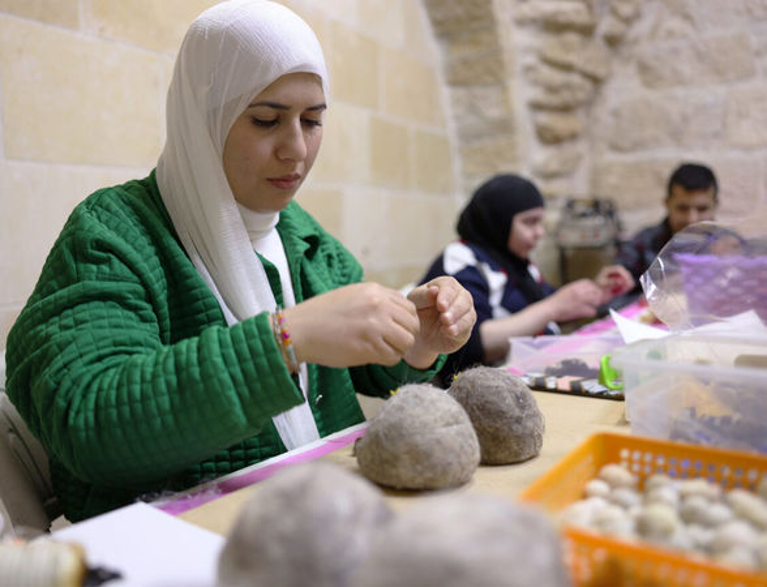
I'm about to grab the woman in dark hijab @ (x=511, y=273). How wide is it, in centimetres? ~44.1 cm.
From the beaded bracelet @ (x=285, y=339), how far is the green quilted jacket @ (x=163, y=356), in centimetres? ~14.1 cm.
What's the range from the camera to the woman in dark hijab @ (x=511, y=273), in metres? ~2.643 m.
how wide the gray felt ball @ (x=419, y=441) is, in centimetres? ~12.7 cm.
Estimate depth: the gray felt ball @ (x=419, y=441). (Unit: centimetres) ~97.9 cm.
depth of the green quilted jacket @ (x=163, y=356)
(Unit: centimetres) ~106.8 cm.
